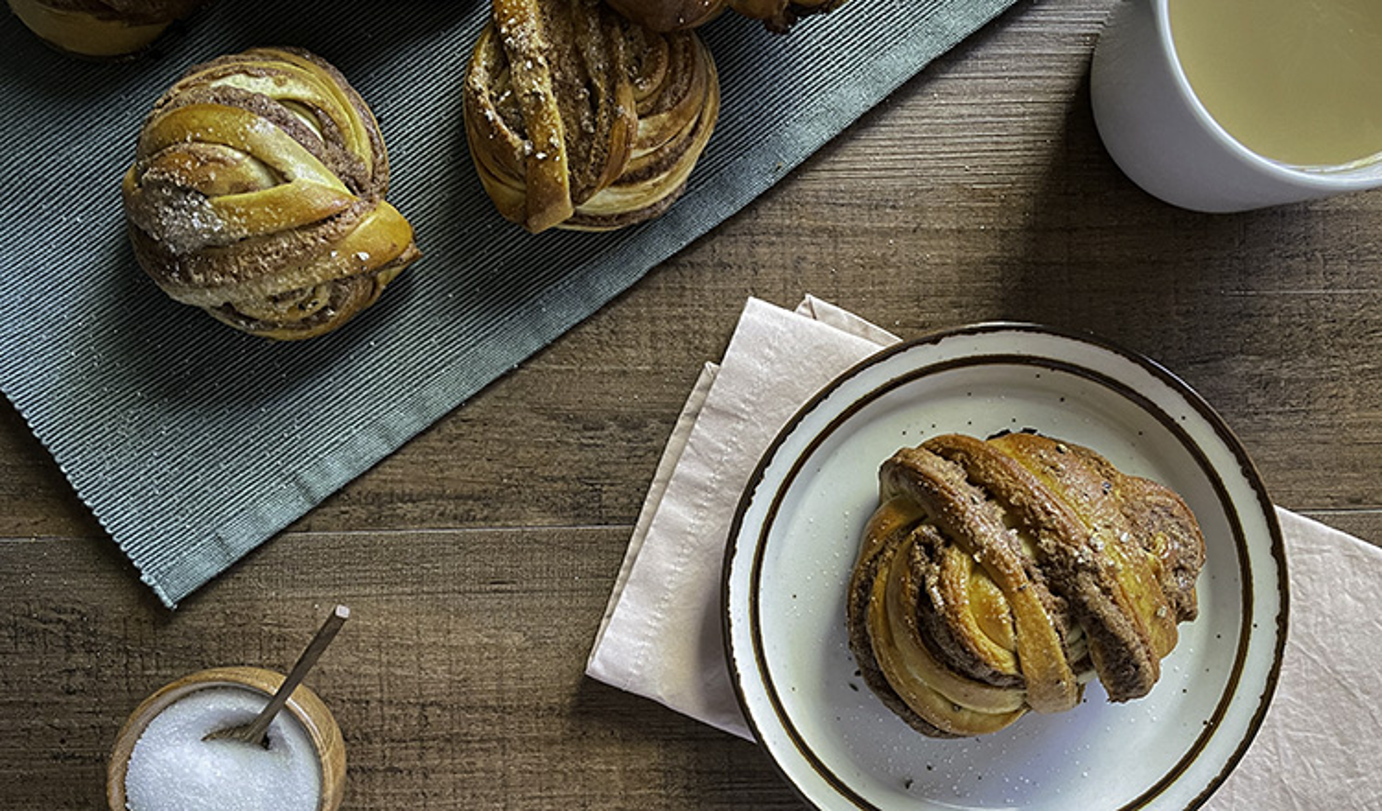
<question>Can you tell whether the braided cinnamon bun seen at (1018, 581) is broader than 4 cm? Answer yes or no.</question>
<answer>yes</answer>
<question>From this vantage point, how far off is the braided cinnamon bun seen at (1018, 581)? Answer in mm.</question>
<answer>about 510 mm</answer>
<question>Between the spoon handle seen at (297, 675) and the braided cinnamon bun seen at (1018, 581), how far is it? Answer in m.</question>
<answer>about 0.205 m</answer>
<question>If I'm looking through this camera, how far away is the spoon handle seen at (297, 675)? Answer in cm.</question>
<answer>about 53.0 cm</answer>
